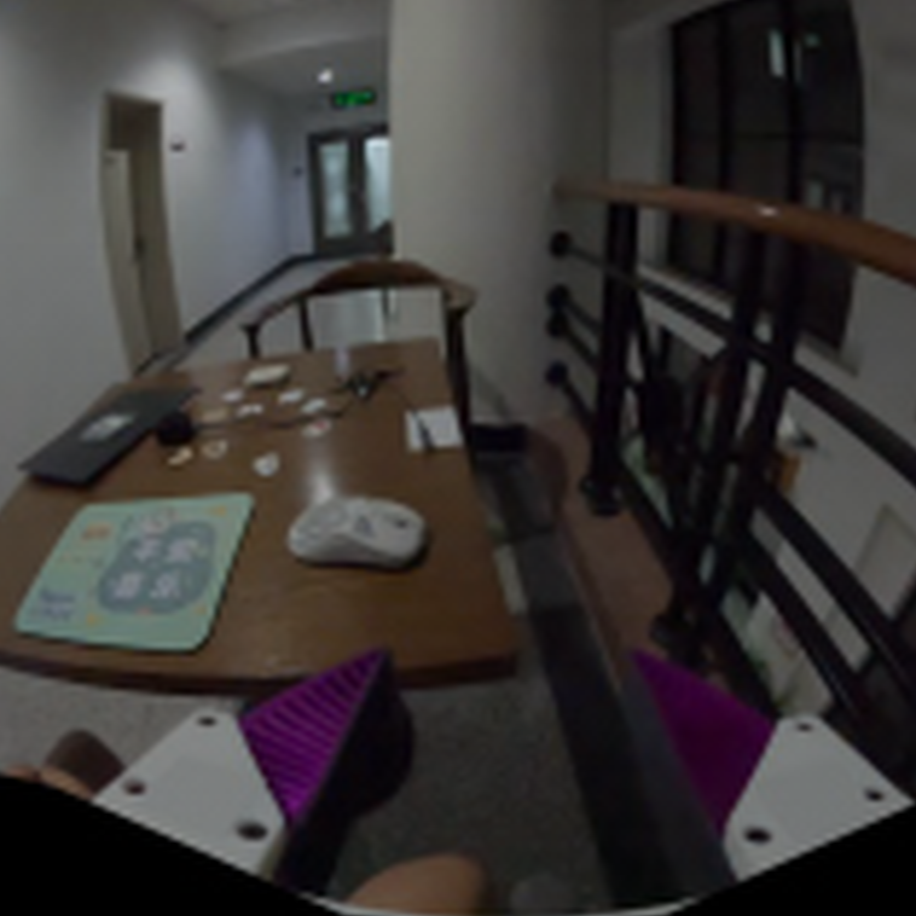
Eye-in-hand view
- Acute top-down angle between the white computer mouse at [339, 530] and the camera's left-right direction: 1°
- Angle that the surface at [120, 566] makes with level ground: 1°
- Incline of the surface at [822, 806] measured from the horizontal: 27°
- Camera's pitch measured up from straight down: 59°
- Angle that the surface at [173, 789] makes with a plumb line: 62°
